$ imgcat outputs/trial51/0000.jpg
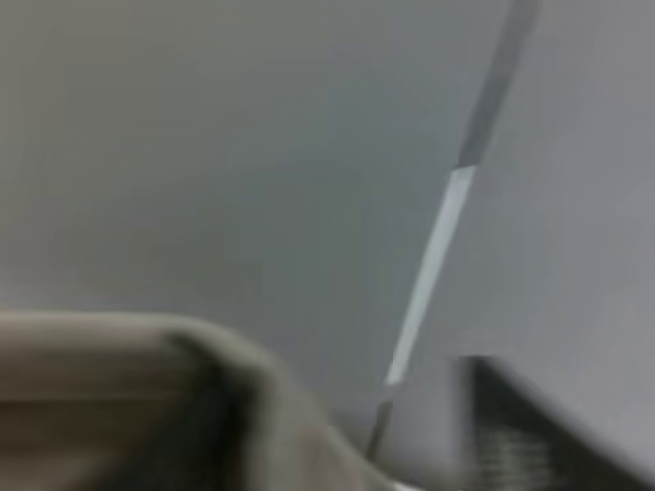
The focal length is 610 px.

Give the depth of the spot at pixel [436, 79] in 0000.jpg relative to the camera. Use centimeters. The camera is 24.3 cm from the spot at pixel [436, 79] in 0000.jpg.
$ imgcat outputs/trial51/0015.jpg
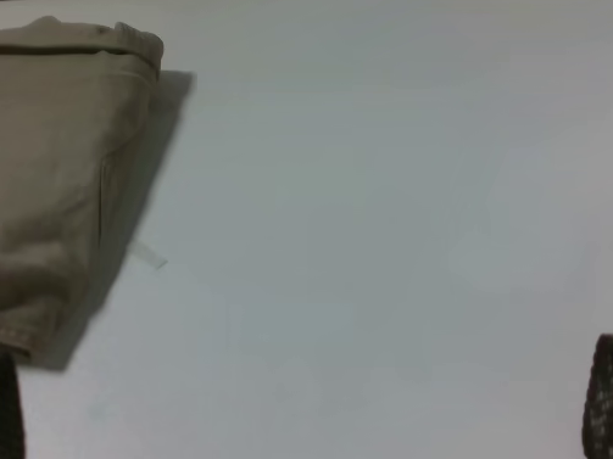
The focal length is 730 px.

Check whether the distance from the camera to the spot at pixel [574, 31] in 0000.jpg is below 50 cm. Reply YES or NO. YES
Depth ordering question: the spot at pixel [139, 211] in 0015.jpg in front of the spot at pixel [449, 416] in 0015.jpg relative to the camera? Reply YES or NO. NO
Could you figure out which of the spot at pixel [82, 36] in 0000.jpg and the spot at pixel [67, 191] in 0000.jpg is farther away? It's the spot at pixel [67, 191] in 0000.jpg.
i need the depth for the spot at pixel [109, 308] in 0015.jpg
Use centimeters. Around 44.6 cm.
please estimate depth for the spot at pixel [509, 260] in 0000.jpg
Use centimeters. I'd estimate 27.5 cm.
